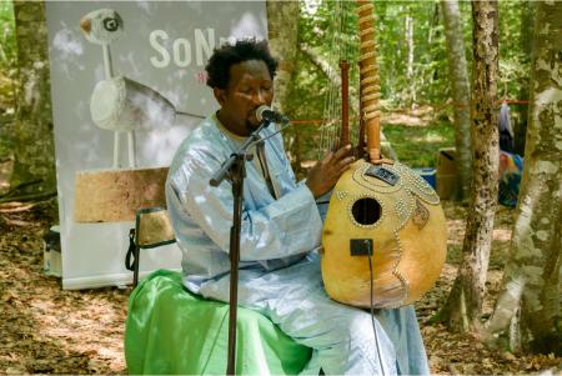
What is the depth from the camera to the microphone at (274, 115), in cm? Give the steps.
Edges: (255, 113), (289, 120)
True span across the view ~ 11.1 cm
Span in the image = sqrt((289 - 255)**2 + (120 - 113)**2) = 35 px
Focal length ~ 810 px
Depth = focal length * true span / span in the image = 810 * 11.1 / 35 = 256.9 cm
